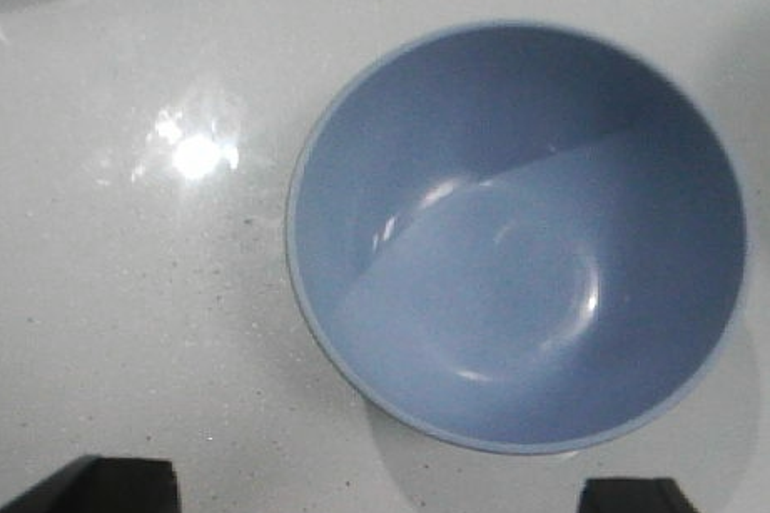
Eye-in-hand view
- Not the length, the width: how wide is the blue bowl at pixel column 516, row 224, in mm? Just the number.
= 132
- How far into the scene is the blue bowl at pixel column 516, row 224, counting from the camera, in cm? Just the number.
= 29.8
